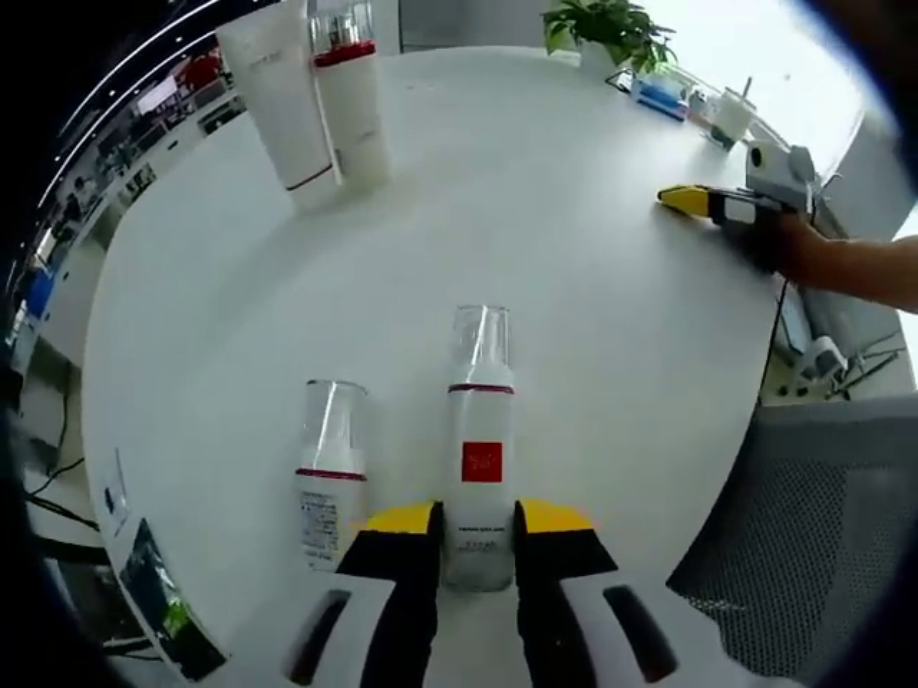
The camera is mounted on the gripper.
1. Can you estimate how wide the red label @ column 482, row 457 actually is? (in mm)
14 mm
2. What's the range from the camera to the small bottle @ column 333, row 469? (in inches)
4.1 in
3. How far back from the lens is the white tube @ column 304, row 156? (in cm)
15.4 cm
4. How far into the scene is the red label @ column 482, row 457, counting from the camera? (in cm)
10.5 cm
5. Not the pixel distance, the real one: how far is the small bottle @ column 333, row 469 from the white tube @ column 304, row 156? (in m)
0.206 m
